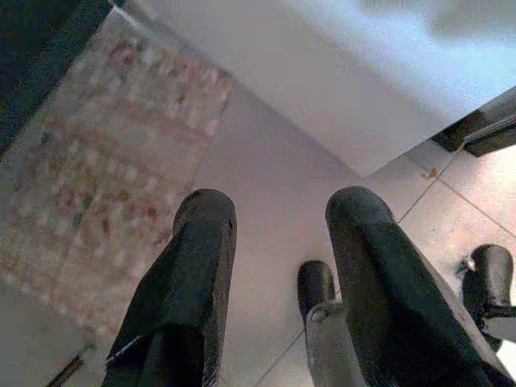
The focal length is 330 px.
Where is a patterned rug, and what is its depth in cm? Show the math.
Position in the image: (105, 161)
Edges: (29, 293), (177, 48)
Size in the image = √((177 - 29)² + (293 - 48)²) = 286 px
Real size ≈ 61.7 cm
Distance from the camera = focal length × real size / size in the image = 330 × 61.7 / 286 = 71.2 cm
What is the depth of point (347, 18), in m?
0.206
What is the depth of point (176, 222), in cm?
9.0
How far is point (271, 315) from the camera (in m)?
0.635
